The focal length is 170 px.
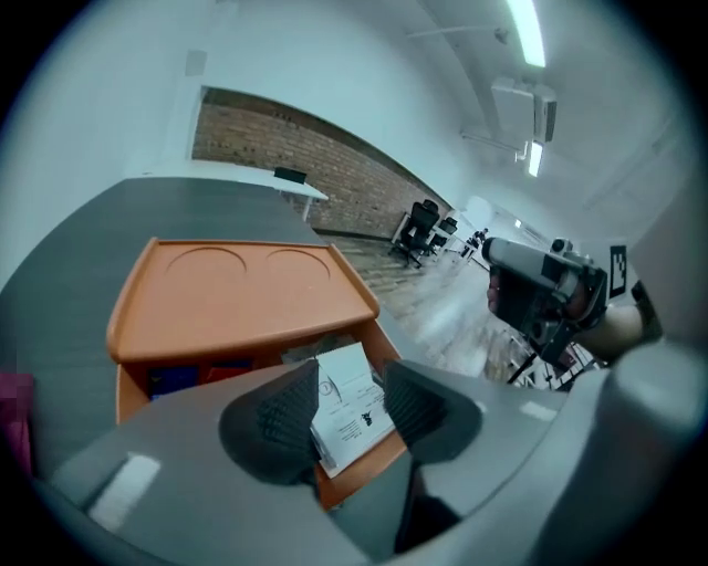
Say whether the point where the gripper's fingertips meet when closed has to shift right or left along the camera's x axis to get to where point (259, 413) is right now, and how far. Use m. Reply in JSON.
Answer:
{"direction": "left", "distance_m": 0.044}

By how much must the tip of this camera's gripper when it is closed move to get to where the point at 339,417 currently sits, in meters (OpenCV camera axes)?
(-0.017, 0.066, 0.013)

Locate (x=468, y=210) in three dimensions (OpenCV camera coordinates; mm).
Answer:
(3277, -1955, 3828)

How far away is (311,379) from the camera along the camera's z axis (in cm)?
9.0

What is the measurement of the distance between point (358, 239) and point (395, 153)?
1.428m

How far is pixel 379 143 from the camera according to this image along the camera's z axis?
1.711 meters

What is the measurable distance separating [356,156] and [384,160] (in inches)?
19.02

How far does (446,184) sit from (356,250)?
2.538 metres

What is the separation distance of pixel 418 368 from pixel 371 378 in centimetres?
9.6

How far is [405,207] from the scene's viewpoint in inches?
115.08

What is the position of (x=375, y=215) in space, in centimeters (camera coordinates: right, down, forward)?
(44.0, -111.2, 265.9)

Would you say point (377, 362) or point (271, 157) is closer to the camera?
point (377, 362)

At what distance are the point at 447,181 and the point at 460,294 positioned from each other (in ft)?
7.593

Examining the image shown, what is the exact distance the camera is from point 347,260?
6.709 feet

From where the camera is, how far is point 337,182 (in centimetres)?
194.0

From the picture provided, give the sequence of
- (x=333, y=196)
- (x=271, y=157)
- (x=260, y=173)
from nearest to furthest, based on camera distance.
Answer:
(x=260, y=173), (x=271, y=157), (x=333, y=196)

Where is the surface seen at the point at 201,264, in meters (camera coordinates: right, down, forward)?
(-0.151, -0.017, 0.139)

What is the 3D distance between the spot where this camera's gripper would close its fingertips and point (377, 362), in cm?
9.4

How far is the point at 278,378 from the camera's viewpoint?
0.226ft

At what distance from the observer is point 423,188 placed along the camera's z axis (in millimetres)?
2825

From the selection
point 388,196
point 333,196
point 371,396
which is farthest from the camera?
point 388,196

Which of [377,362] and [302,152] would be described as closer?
[377,362]

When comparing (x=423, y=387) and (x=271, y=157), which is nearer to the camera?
(x=423, y=387)

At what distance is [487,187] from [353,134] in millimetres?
3752

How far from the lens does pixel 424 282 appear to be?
2.420 meters

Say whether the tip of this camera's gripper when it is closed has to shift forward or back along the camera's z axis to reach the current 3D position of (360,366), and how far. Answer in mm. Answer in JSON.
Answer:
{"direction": "forward", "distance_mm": 51}

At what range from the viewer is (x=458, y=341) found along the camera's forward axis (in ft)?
5.341
